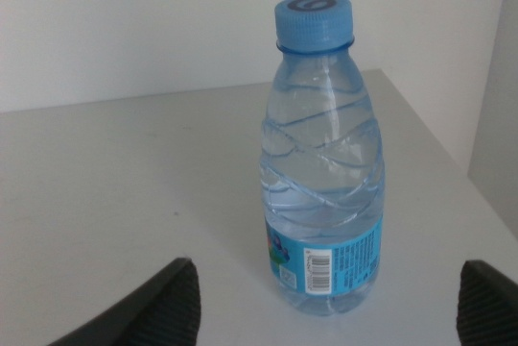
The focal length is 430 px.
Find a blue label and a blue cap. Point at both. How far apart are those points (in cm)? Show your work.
Blue label: at (327, 269), depth ≈ 22.4 cm
Blue cap: at (312, 20), depth ≈ 16.0 cm
Offset across the image ≈ 10.6 cm
Depth offset = 22.4 - 16.0 = 6.4 cm
Total distance = √(offset across the image² + depth offset²) = √(10.6² + 6.4²) = 12.4 cm
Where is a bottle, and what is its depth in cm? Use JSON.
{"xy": [320, 159], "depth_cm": 19.9}
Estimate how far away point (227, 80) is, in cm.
52.9
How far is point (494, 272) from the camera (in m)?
0.106
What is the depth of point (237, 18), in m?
0.492
